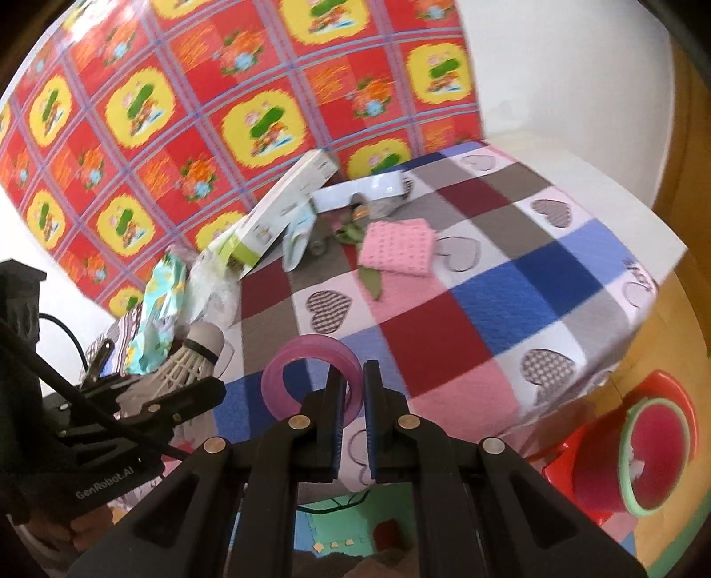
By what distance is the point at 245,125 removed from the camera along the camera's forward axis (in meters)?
0.31

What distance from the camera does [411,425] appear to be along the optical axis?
7.7 centimetres

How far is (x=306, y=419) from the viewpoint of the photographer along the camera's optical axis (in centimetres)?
7.9

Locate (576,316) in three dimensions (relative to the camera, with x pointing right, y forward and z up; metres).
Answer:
(0.194, 0.184, -0.016)

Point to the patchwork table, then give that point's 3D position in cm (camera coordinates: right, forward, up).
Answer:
(511, 285), at (14.3, 22.4, 1.2)

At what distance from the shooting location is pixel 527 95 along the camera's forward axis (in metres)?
0.35

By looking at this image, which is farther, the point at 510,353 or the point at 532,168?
the point at 532,168

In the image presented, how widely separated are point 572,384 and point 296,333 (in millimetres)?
261

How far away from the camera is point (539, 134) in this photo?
42.4 cm

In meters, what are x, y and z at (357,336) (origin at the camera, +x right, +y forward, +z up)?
(0.002, 0.249, -0.034)

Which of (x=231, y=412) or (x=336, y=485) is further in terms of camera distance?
(x=231, y=412)

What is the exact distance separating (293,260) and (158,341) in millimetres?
222

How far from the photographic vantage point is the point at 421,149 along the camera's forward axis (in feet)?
1.36

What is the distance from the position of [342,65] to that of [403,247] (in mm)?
287

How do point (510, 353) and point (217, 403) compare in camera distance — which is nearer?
point (217, 403)

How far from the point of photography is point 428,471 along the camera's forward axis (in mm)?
58

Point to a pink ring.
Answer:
(311, 383)

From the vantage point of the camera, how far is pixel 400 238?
267 millimetres

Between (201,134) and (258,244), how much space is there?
0.19 metres
